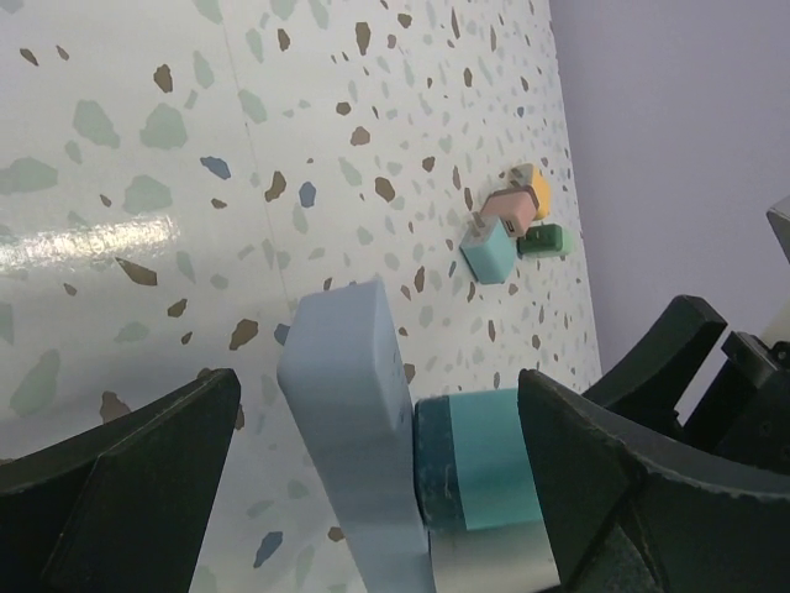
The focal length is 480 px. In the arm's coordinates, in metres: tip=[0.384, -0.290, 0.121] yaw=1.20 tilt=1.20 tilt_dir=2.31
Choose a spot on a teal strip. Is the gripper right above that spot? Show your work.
Teal strip: at (491, 462)
Where the gripper would land: (199, 376)
Error right in the picture ≈ 0.021 m
Error up in the picture ≈ -0.025 m
Picture right, in the arm's axes = (cos(yaw), sin(yaw)) = (cos(1.20), sin(1.20)) = (0.362, 0.932)
Picture up, in the arm's axes = (-sin(yaw), cos(yaw)) = (-0.932, 0.362)
Move = error right · picture right + error up · picture up = 0.021 · (0.362, 0.932) + (-0.025) · (-0.932, 0.362) = (0.031, 0.011) m
Goal = tip + move = (0.384, -0.290) + (0.031, 0.011) = (0.415, -0.279) m
Distance to move = √(0.031² + 0.011²) = 0.033 m
Lined up (within 0.02 m)? 0.033 ≥ 0.02, so no
